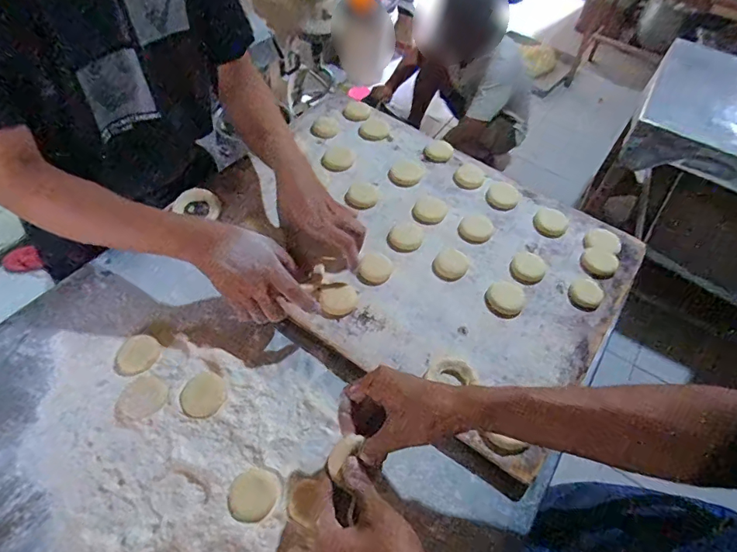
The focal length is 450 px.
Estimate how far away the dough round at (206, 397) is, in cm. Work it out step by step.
Edges: (203, 371), (203, 419)
Physical size ≈ 5.4 cm
Size in the image = 419 - 371 = 48 px
Depth = focal length * physical size / size in the image = 450 * 5.4 / 48 = 50.6 cm
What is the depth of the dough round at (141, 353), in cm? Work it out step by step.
Edges: (153, 337), (119, 374)
Physical size ≈ 6.1 cm
Size in the image = sqrt((153 - 119)^2 + (374 - 337)^2) = 50 px
Depth = focal length * physical size / size in the image = 450 * 6.1 / 50 = 54.9 cm
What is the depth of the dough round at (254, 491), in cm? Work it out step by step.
Edges: (254, 467), (254, 523)
Physical size ≈ 5.6 cm
Size in the image = 523 - 467 = 56 px
Depth = focal length * physical size / size in the image = 450 * 5.6 / 56 = 45.0 cm
